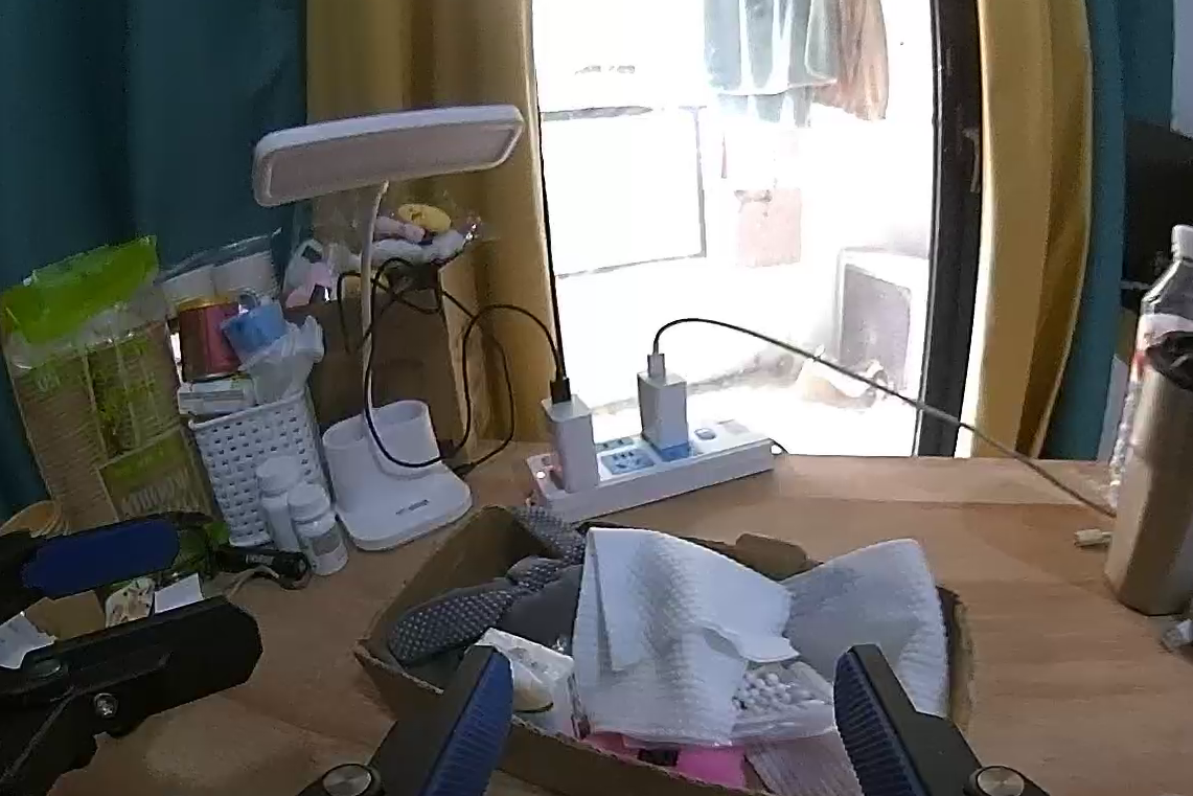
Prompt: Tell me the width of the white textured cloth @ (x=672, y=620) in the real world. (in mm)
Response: About 95 mm, judging by the image.

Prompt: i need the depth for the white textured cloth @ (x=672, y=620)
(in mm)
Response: It's 259 mm away.

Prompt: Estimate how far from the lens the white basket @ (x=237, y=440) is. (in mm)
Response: Looks like 404 mm.

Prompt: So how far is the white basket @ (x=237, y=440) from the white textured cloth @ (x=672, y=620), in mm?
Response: Around 368 mm, point to point.

